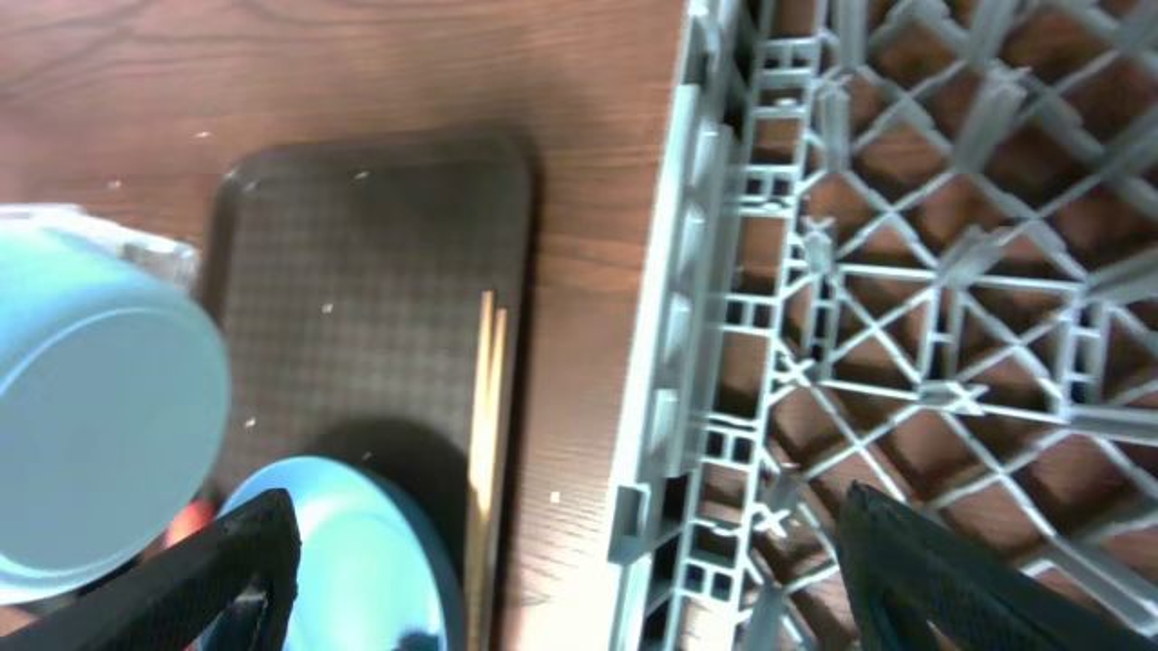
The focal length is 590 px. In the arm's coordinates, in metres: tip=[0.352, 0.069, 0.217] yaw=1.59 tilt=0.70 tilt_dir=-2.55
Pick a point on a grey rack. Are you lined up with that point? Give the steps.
Grey rack: pixel (757, 78)
Spot straight below the gripper: (754, 451)
Gap right in the image ≈ 0.009 m
Gap up in the image ≈ 0.189 m
Image right, in the arm's axes = (cos(yaw), sin(yaw)) = (cos(1.59), sin(1.59)) = (-0.019, 1.000)
Image up, in the arm's axes = (-sin(yaw), cos(yaw)) = (-1.000, -0.019)
Move = gap right * image right + gap up * image up = 0.009 * (-0.019, 1.000) + 0.189 * (-1.000, -0.019) = (-0.189, 0.005) m
Goal = tip + move = (0.352, 0.069) + (-0.189, 0.005) = (0.163, 0.074) m
Length of the move = sqrt((-0.189)^2 + 0.005^2) = 0.189 m
Lined up (within 0.02 m)? 0.189 >= 0.02, so no
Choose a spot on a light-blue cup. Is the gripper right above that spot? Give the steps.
Light-blue cup: pixel (114, 362)
Spot straight below the gripper: (754, 451)
Gap right in the image ≈ -0.157 m
Gap up in the image ≈ 0.033 m
Image right, in the arm's axes = (cos(yaw), sin(yaw)) = (cos(1.59), sin(1.59)) = (-0.019, 1.000)
Image up, in the arm's axes = (-sin(yaw), cos(yaw)) = (-1.000, -0.019)
Move = gap right * image right + gap up * image up = -0.157 * (-0.019, 1.000) + 0.033 * (-1.000, -0.019) = (-0.030, -0.158) m
Goal = tip + move = (0.352, 0.069) + (-0.030, -0.158) = (0.322, -0.089) m
Length of the move = sqrt((-0.030)^2 + (-0.158)^2) = 0.161 m
Lined up (within 0.02 m)? 0.161 >= 0.02, so no
